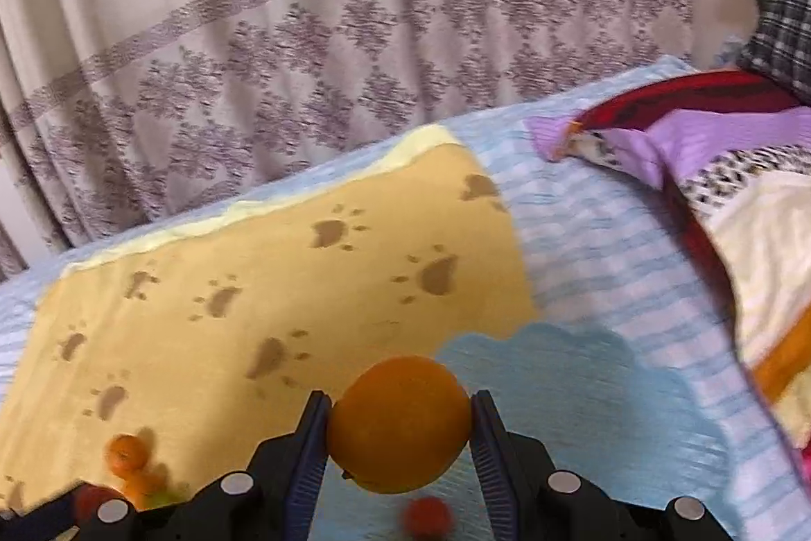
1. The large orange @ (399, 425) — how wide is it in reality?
3.9 cm
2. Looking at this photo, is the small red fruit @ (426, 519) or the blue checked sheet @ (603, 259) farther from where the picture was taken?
the blue checked sheet
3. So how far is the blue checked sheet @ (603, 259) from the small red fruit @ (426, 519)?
25.1 cm
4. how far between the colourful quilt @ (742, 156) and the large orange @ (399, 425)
34.0 cm
